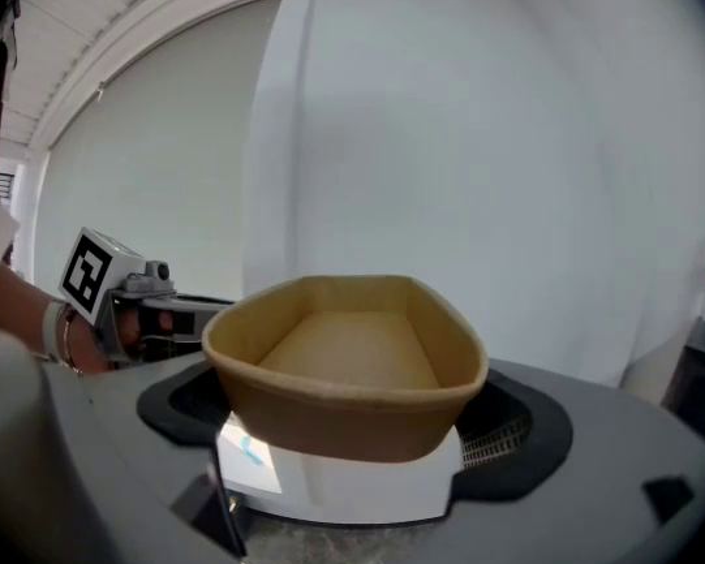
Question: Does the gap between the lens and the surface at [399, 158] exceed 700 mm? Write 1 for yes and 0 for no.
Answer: 0

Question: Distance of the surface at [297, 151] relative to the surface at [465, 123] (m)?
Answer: 0.355 m.

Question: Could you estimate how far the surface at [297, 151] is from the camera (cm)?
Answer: 32.2 cm.

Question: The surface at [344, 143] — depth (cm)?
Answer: 31.9 cm.

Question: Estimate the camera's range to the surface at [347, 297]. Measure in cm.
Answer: 16.1 cm.

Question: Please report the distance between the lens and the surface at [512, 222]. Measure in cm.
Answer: 33.4 cm.

